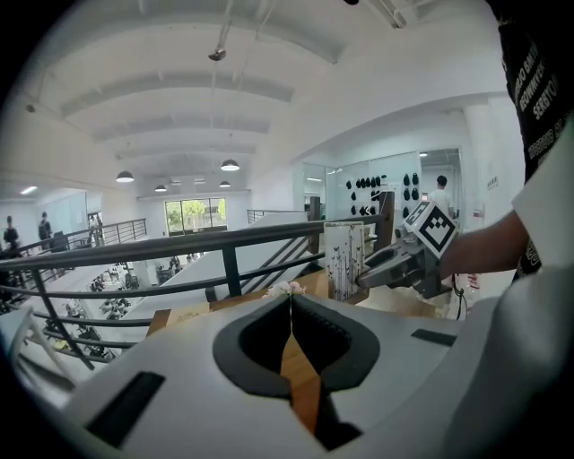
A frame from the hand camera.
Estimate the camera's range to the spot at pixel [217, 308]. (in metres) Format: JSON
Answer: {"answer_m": 0.47}
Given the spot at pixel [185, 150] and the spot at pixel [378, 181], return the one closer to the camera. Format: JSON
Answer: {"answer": "spot at pixel [378, 181]"}
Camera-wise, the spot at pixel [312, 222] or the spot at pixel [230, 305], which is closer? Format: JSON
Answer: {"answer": "spot at pixel [230, 305]"}
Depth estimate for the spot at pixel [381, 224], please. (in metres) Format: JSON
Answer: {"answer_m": 1.29}
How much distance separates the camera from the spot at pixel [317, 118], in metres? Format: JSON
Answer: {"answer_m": 2.01}
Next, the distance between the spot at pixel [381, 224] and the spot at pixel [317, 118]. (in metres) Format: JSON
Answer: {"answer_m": 2.13}
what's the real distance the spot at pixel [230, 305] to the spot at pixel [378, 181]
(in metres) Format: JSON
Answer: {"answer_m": 3.97}
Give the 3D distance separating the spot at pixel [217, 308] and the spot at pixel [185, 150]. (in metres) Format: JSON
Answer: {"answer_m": 5.60}
